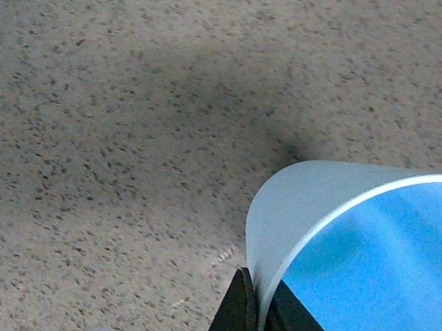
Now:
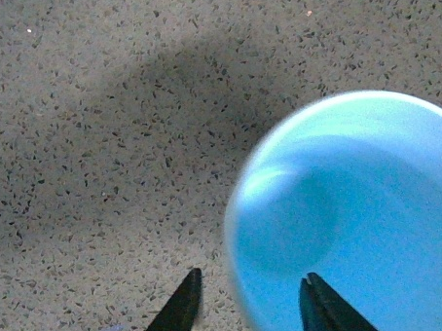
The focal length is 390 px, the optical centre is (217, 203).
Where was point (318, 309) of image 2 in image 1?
on the gripper
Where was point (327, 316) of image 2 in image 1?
on the gripper
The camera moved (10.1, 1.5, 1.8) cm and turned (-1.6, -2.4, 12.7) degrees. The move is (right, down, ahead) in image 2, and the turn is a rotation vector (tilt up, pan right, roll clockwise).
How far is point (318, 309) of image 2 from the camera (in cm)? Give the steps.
In image 1: it moves with the camera, so can't triangulate
Depth by eye ≈ 8.7 cm
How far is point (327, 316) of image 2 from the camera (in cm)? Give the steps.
In image 1: it moves with the camera, so can't triangulate
Depth by eye ≈ 8.2 cm
